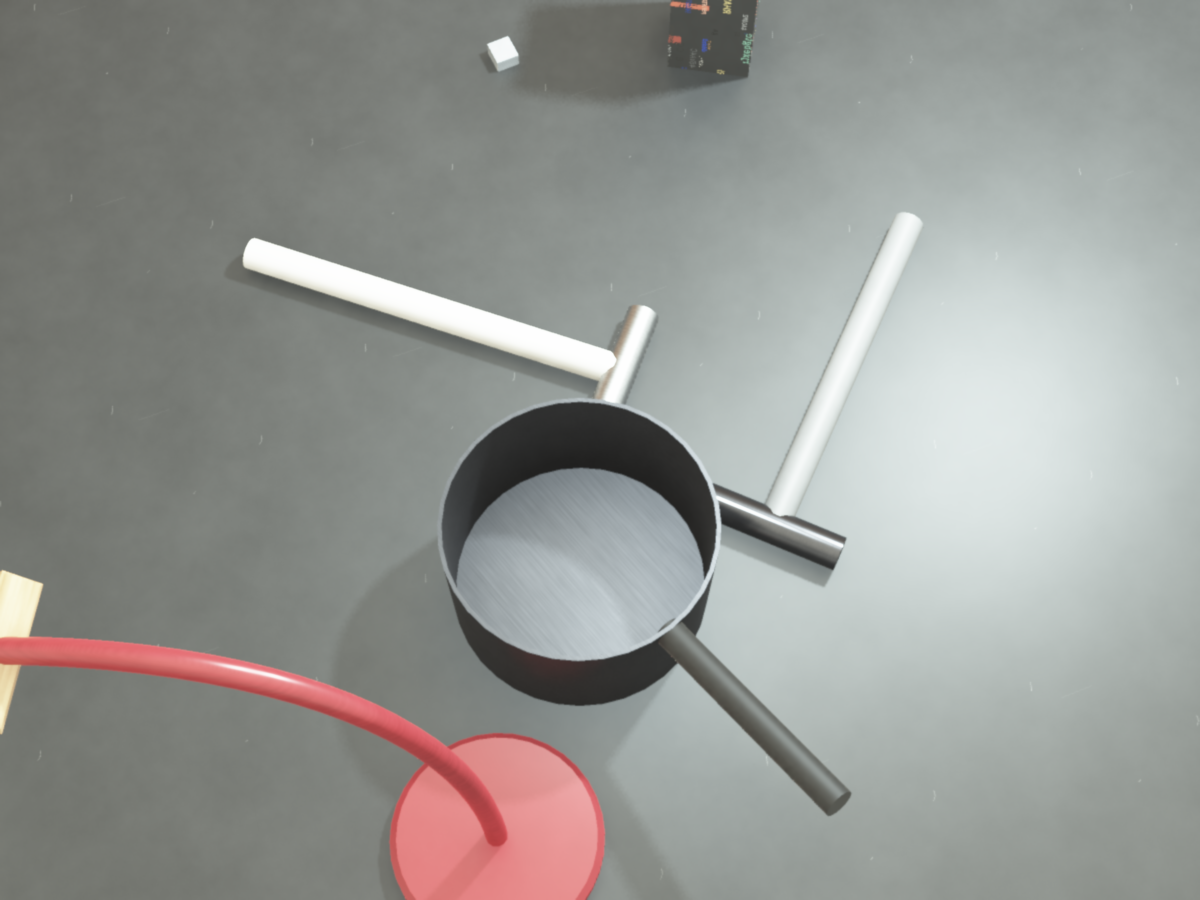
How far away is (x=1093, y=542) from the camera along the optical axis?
1419 millimetres

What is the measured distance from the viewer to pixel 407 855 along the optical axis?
1300mm

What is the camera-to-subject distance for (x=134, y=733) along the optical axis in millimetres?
1355

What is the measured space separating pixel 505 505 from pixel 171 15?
561mm

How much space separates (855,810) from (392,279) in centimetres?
56.5

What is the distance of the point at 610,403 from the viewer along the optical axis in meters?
1.340

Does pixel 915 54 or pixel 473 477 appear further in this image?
pixel 915 54

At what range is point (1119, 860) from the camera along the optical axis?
4.320 feet

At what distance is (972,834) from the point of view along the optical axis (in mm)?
1324

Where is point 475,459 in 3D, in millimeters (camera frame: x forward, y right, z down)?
(1342, -90, 7)

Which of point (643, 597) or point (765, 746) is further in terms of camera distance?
point (643, 597)

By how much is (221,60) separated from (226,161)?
105mm

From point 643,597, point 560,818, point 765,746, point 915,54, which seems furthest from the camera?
point 915,54

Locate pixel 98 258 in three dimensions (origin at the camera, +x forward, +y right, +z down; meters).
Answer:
(1.524, -0.414, -0.158)

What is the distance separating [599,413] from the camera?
135.5cm

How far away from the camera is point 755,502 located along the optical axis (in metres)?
1.407

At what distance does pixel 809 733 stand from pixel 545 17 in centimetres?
68.0
